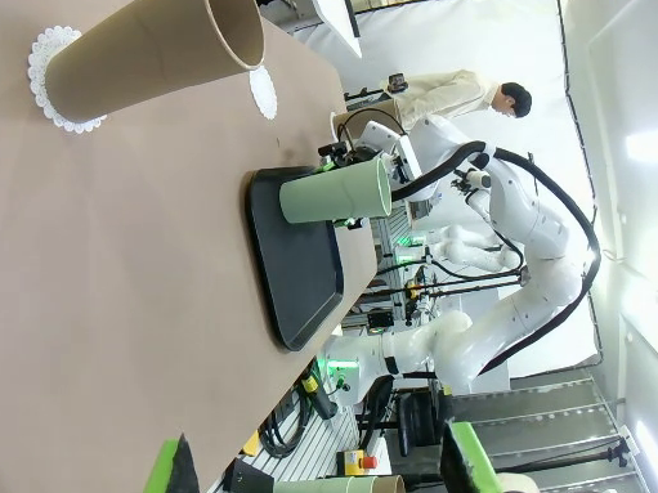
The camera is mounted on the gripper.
<question>Is the separation between the surface at (468, 301) and the camera under 6 m? Return a boolean.</question>
<answer>true</answer>
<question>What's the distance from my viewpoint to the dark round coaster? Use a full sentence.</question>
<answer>I don't see a dark round coaster.</answer>
<question>Where in the image do you see a bare coaster, and how far from the camera (in meters)?</question>
<answer>(263, 92), 0.71 m</answer>
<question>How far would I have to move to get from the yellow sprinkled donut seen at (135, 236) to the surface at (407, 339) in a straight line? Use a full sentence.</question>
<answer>I can't see the yellow sprinkled donut here.</answer>
